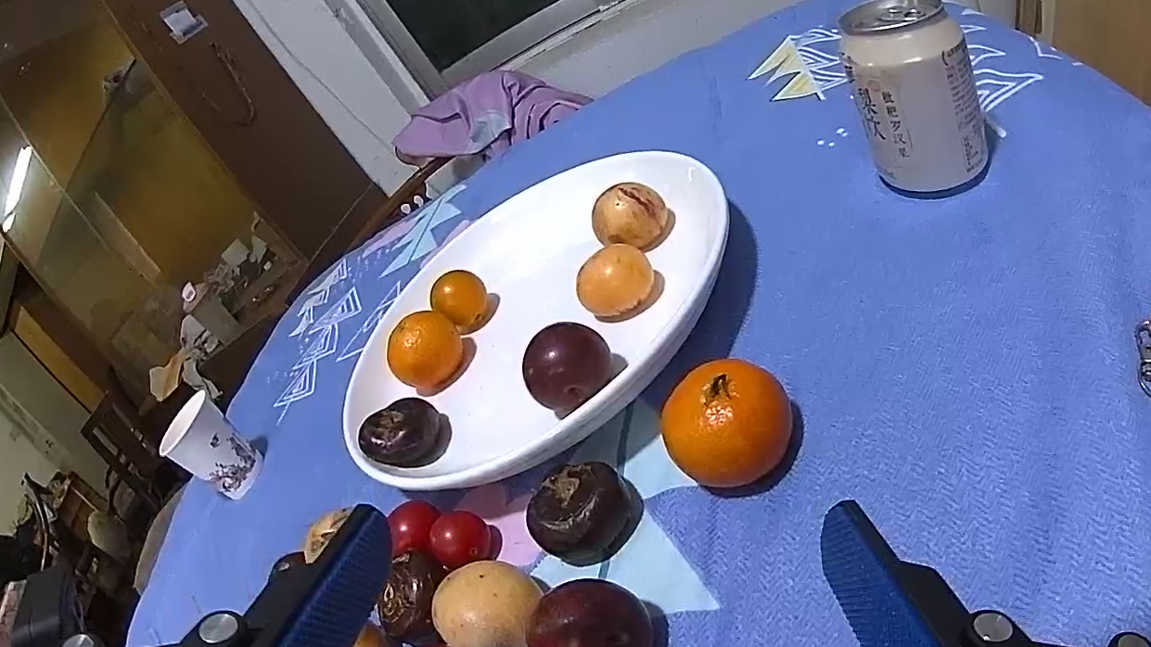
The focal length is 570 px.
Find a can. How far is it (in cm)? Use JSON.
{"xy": [907, 60], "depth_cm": 19.7}
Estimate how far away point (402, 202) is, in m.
1.205
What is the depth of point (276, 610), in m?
0.071
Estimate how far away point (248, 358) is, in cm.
121.1
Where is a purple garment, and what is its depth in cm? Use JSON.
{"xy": [494, 111], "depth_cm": 106.8}
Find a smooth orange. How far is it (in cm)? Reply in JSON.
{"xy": [726, 421], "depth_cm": 18.0}
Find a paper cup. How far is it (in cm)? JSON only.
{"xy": [200, 437], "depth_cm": 38.3}
